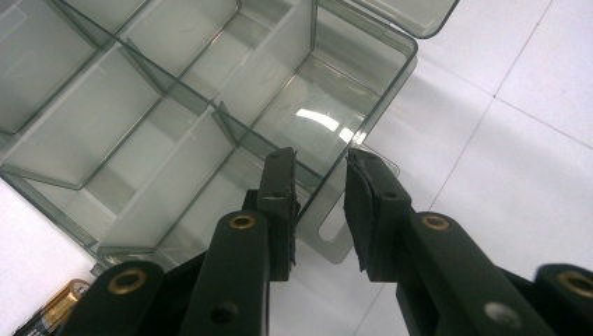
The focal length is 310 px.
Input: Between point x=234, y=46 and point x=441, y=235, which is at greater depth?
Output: Point x=234, y=46.
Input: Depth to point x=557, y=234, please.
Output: 0.135 m.
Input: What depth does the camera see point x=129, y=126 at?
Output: 0.149 m.
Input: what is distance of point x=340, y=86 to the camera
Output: 0.156 m.
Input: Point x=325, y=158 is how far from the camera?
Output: 0.146 m.
